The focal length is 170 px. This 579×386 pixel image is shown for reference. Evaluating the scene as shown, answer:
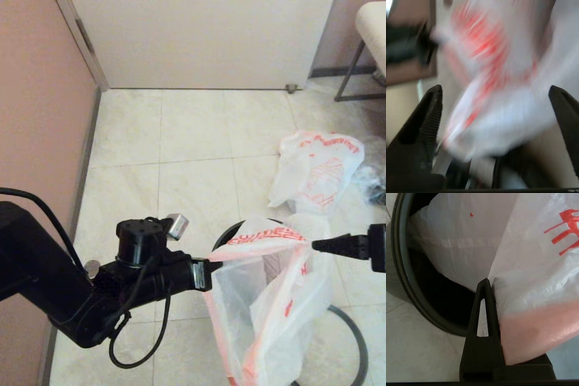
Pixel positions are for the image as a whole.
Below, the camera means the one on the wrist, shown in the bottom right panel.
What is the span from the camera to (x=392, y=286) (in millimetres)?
316

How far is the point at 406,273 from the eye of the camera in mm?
169

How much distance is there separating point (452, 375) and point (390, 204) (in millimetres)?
498

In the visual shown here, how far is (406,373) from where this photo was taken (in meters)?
0.434

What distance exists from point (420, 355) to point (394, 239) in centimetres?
37.7

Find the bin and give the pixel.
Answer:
(395, 273)

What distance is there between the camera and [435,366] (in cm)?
49.1

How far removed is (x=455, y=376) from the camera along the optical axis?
538 millimetres

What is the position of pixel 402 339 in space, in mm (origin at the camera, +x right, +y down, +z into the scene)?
(-198, 123, 420)

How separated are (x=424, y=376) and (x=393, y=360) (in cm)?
10.6

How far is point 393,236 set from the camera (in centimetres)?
16.4

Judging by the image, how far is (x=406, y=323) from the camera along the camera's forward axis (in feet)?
1.399

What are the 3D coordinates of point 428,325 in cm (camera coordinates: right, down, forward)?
(-14.9, 9.9, 47.0)

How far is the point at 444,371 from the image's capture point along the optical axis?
514 millimetres
